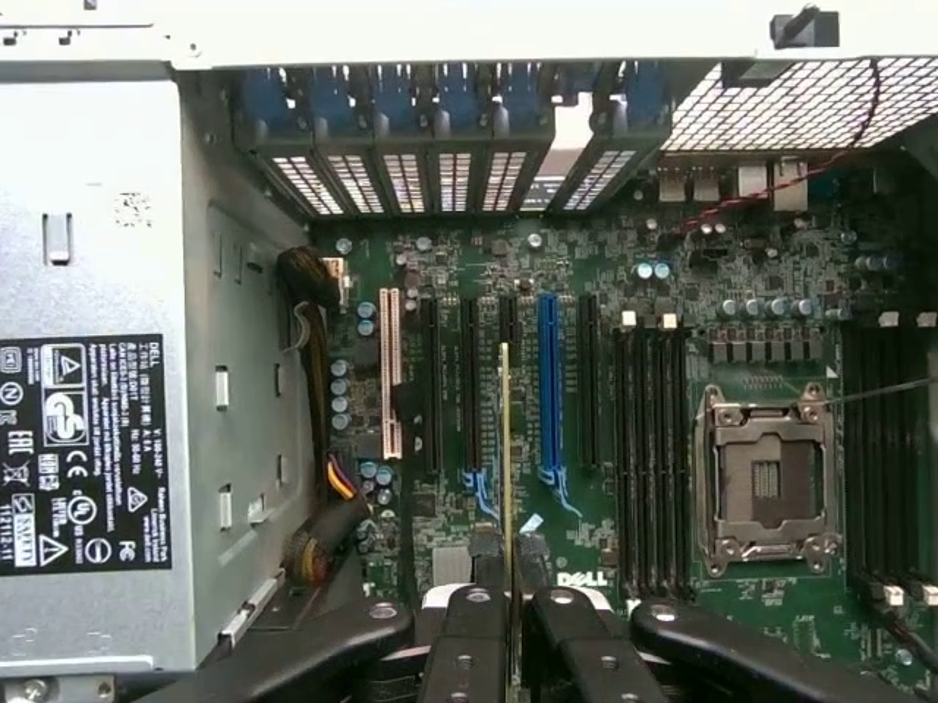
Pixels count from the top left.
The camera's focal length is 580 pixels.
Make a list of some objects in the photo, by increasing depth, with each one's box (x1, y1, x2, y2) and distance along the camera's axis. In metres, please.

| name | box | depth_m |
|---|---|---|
| silver metal power supply | [0, 78, 312, 688] | 0.156 |
| black cable bundle | [283, 494, 371, 586] | 0.232 |
| black cable bundle | [277, 246, 340, 498] | 0.234 |
| black cable bundle | [878, 609, 938, 675] | 0.289 |
| green computer motherboard | [315, 198, 925, 687] | 0.297 |

